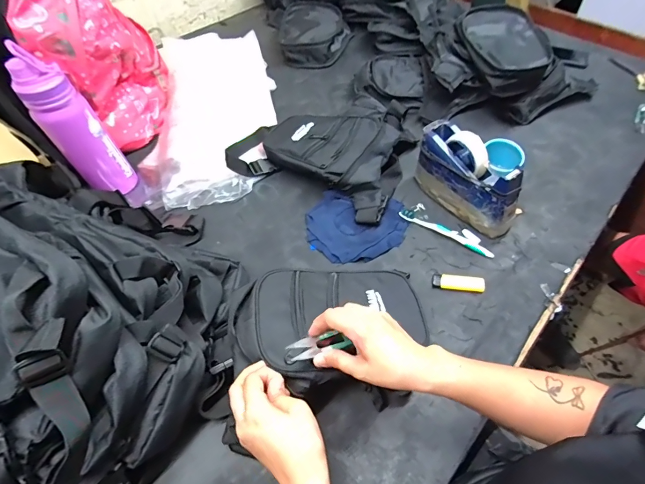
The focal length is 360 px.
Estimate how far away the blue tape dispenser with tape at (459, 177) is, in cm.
63.5
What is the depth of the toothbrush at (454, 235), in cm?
63.6
